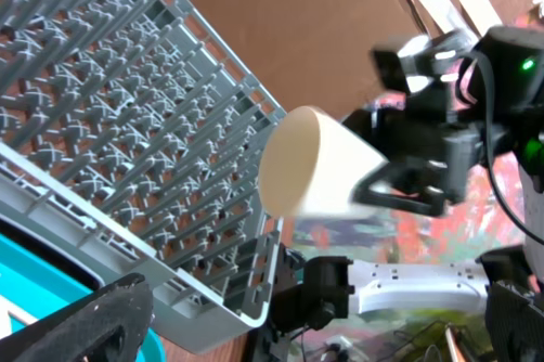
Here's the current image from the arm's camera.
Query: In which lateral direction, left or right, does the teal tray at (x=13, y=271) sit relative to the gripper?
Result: Left.
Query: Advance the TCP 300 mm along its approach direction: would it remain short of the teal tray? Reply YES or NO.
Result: NO.
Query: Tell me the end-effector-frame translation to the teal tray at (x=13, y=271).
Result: Left 289 mm, down 161 mm and forward 181 mm.
